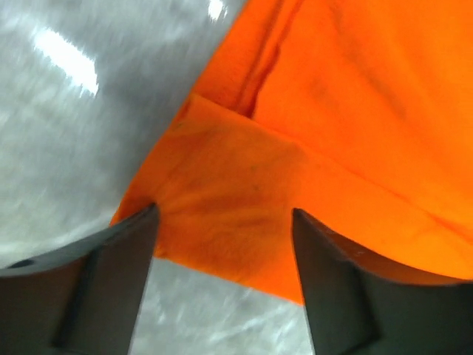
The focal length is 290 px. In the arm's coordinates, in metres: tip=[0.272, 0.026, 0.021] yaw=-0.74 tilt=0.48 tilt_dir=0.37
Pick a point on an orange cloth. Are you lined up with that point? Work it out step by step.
Orange cloth: pixel (329, 109)
Going straight down, the gripper lands at: (220, 203)
Error right in the picture ~ 0.055 m
Error up in the picture ~ 0.051 m
Picture right, in the arm's axes = (cos(yaw), sin(yaw)) = (cos(-0.74), sin(-0.74)) = (0.738, -0.674)
Picture up, in the arm's axes = (-sin(yaw), cos(yaw)) = (0.674, 0.738)
Move = error right * picture right + error up * picture up = 0.055 * (0.738, -0.674) + 0.051 * (0.674, 0.738) = (0.075, 0.001) m
Goal = tip + move = (0.272, 0.026) + (0.075, 0.001) = (0.347, 0.027) m
Length of the move = sqrt(0.075**2 + 0.001**2) = 0.075 m
Lined up (within 0.02 m)? 0.075 >= 0.02, so no
